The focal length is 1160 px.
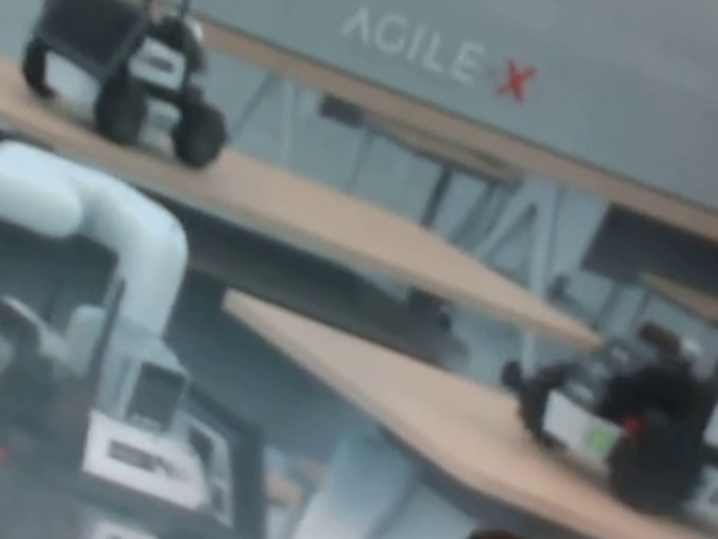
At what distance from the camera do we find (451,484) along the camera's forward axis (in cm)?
13.8

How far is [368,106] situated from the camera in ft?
0.433

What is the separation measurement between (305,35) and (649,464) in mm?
61

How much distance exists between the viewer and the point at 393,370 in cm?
13.7

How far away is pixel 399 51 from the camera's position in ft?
0.425

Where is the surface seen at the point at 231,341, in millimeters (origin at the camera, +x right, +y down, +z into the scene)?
(-16, 9, 143)

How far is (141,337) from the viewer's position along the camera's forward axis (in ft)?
0.480

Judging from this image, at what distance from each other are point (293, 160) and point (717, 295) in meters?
0.049

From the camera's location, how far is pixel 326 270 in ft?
0.451

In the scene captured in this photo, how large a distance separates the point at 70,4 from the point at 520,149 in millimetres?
57

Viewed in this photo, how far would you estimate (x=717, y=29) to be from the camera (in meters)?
0.120

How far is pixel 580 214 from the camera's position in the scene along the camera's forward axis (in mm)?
127

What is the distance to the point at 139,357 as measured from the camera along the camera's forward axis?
5.79 inches

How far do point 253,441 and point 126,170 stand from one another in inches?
1.46

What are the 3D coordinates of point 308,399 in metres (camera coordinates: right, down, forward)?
(-0.006, 0.016, 0.141)

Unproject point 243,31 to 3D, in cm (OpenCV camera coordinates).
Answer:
(-1.3, -2.7, 13.5)
